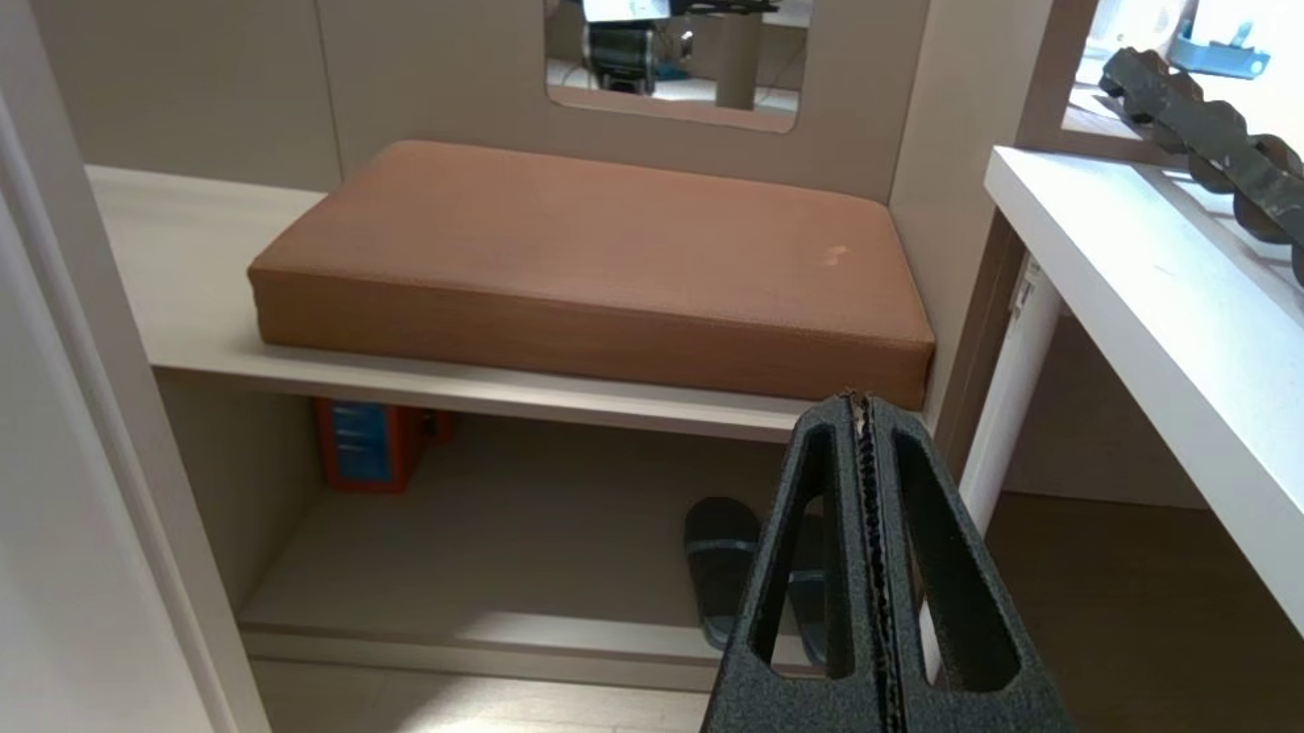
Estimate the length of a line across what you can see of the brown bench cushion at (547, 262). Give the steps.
True span ~ 64.6 cm
Opposite edges: (280, 235), (918, 301)
Apparent span = sqrt((918 - 280)**2 + (301 - 235)**2) = 641 px
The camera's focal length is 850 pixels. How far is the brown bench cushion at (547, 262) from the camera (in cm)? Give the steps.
Distance = focal length * true span / apparent span = 850 * 64.6 / 641 = 85.7 cm
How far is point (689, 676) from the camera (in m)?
1.05
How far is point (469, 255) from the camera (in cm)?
85.2
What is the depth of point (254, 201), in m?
1.08
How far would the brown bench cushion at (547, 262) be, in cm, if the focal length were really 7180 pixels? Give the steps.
Distance = focal length * true span / apparent span = 7180 * 64.6 / 641 = 723.6 cm
